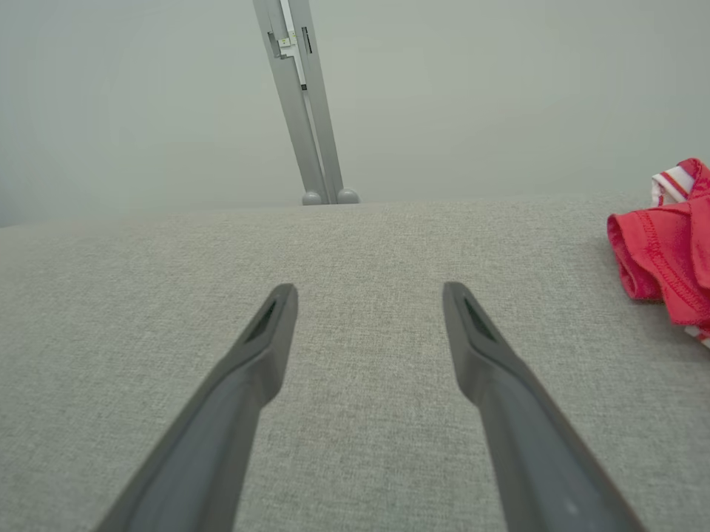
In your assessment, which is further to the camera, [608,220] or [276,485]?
[608,220]

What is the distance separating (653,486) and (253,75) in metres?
0.663

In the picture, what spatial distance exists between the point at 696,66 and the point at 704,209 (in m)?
0.449

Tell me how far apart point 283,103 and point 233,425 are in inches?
24.73

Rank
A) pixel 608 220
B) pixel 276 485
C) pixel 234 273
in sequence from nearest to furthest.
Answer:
pixel 276 485, pixel 608 220, pixel 234 273

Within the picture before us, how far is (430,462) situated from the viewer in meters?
0.148

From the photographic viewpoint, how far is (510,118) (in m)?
0.553

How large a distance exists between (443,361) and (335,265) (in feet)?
0.363

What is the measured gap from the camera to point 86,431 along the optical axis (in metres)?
0.184

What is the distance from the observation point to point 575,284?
8.49 inches

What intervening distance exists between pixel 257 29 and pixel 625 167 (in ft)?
1.991

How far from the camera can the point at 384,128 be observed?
60.1cm

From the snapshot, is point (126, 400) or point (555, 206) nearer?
point (126, 400)

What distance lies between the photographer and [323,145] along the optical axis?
2.103 feet

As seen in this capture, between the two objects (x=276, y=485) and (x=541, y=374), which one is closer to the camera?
(x=276, y=485)

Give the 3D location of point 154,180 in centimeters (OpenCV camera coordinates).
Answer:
(-41.8, -17.8, 75.9)

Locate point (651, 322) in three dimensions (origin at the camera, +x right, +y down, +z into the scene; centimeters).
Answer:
(15.4, 2.9, 18.6)

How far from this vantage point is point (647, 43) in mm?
459

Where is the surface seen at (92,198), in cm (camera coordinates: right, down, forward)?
(-60.0, -15.5, 82.3)

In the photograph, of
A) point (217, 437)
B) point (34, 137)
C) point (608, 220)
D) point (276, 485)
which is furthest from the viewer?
point (34, 137)

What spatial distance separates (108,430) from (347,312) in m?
0.139

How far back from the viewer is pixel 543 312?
0.660 ft

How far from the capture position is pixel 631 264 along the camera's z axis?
0.202 metres
